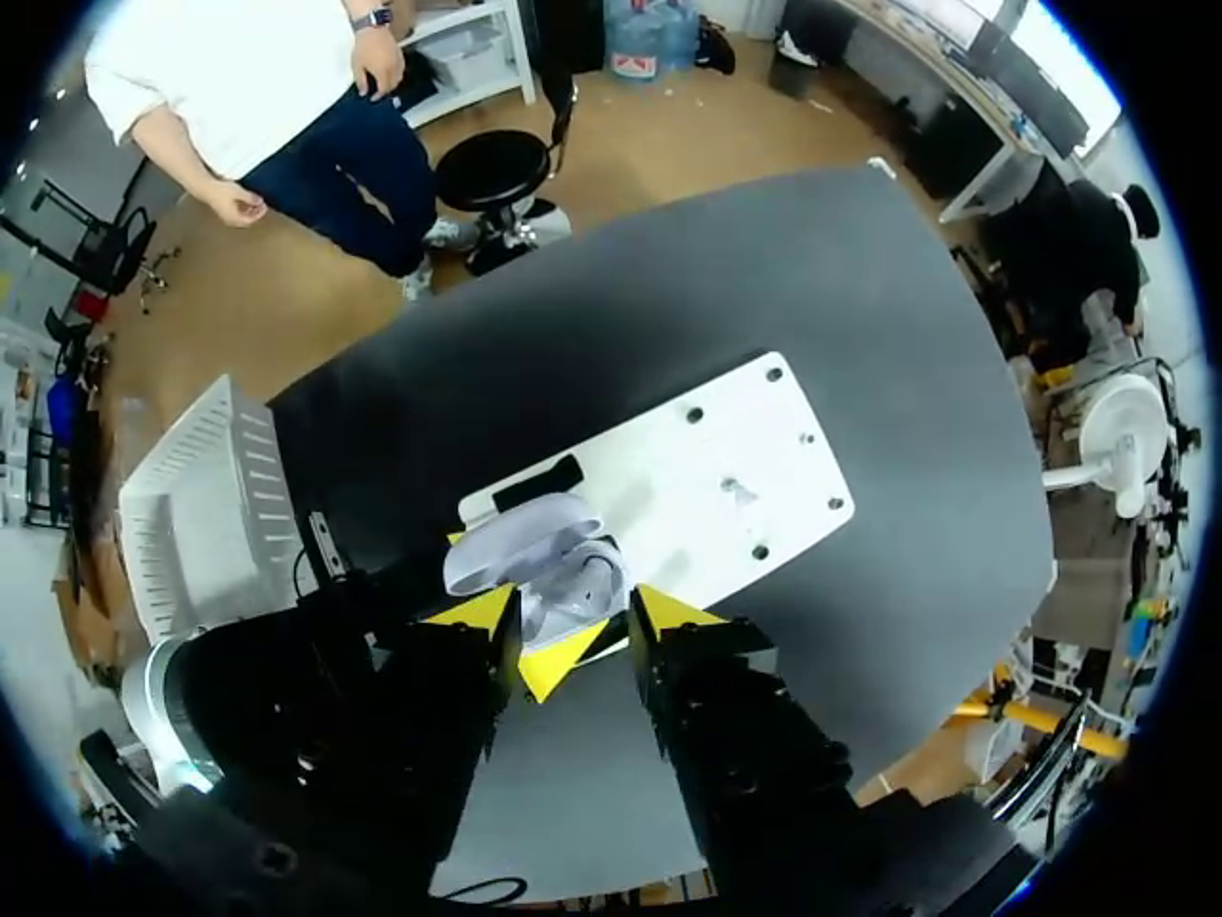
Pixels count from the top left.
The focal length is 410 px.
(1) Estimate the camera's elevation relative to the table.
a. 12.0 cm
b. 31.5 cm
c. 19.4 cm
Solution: b. 31.5 cm
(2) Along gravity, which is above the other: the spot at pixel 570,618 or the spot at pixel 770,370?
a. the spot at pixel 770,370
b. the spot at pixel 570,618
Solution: b. the spot at pixel 570,618
